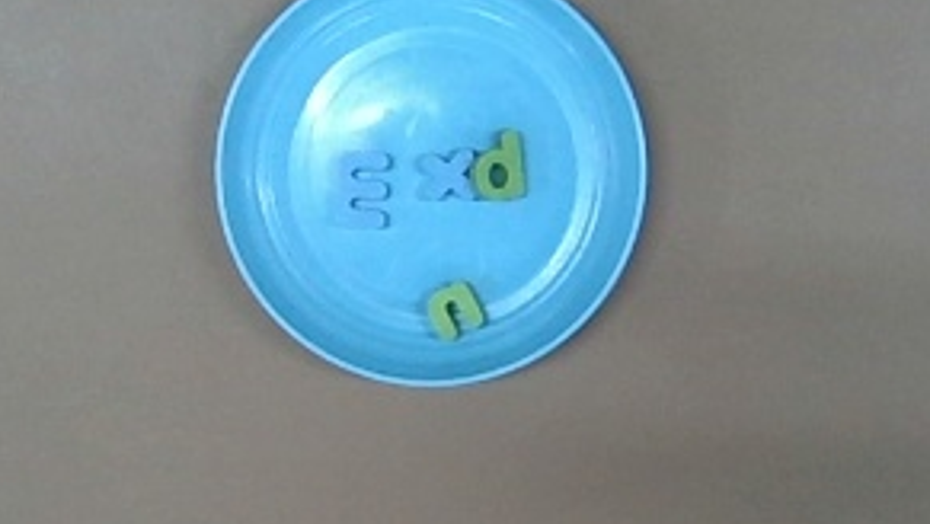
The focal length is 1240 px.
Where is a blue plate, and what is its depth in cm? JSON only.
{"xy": [433, 151], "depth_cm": 58.8}
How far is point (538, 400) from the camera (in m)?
0.611
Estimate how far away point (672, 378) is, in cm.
60.9
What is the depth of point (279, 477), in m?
0.617
